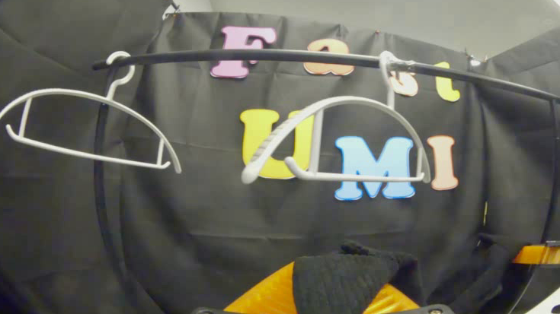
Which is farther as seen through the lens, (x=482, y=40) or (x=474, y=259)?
(x=482, y=40)

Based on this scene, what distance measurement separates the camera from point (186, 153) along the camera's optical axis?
91.7cm

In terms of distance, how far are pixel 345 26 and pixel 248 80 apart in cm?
63.4

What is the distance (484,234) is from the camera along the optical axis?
0.780m

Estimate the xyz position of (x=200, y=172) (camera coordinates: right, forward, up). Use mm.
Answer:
(-306, 907, -71)

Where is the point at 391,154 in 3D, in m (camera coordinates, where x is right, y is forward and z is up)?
(0.466, 0.952, 0.004)

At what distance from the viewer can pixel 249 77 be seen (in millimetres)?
1027

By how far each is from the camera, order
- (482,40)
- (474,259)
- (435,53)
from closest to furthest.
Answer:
(474,259) → (435,53) → (482,40)

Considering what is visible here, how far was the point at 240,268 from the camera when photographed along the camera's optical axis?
837 millimetres

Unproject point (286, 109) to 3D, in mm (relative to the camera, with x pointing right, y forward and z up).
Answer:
(23, 1001, 227)

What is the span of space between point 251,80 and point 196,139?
1.228ft

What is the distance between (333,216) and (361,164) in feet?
0.867

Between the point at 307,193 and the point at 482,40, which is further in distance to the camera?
the point at 482,40

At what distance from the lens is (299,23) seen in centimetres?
110.7

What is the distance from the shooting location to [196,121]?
95.5 cm

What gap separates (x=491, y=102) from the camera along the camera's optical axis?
33.58 inches

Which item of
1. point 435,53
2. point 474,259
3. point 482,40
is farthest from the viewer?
point 482,40

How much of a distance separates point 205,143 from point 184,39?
24.73 inches

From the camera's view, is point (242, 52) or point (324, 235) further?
point (324, 235)

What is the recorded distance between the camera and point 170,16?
3.457 ft

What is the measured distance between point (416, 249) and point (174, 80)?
1326 mm

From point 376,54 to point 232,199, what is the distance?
1001 millimetres

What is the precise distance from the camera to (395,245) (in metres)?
0.846
